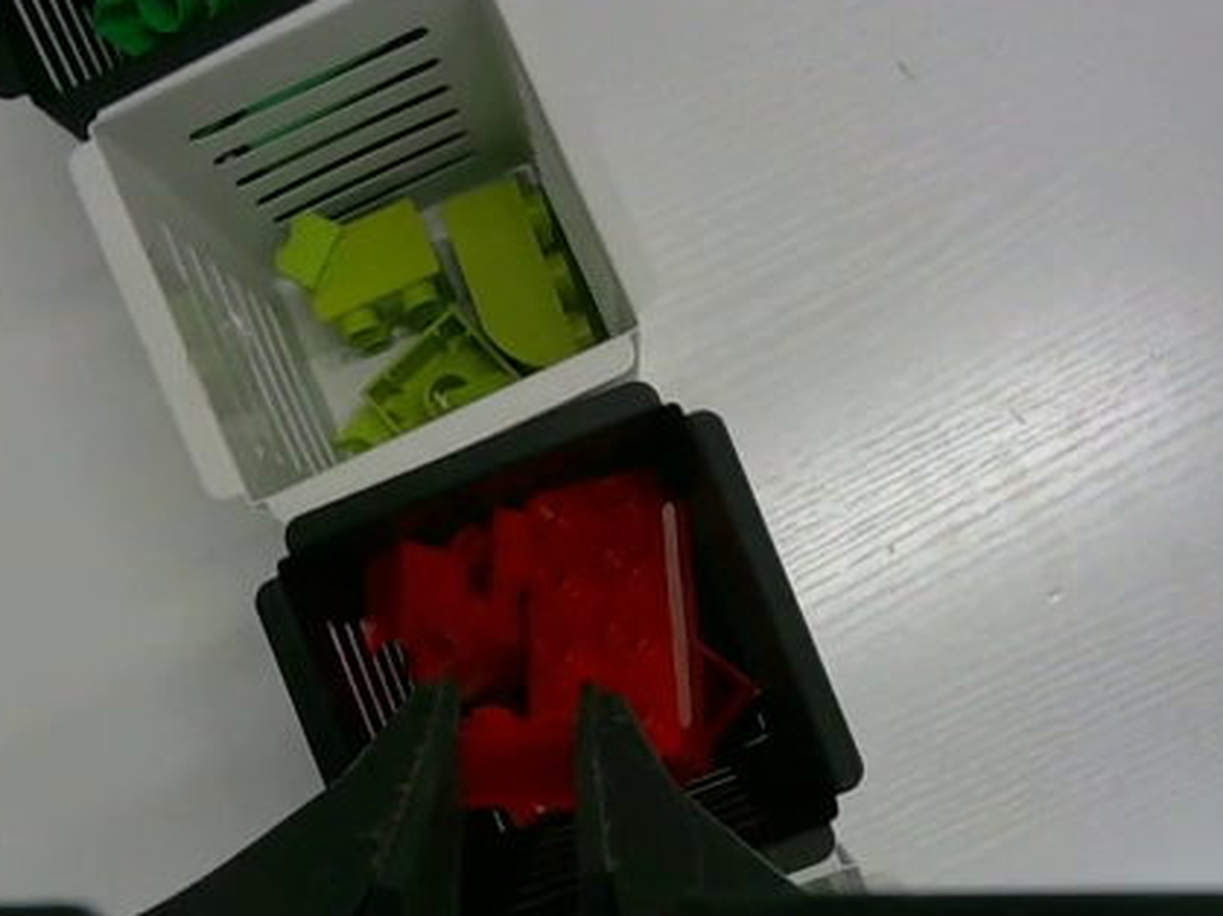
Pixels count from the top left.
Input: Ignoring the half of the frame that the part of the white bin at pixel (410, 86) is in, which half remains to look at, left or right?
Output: right
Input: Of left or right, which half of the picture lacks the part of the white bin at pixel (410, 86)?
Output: right
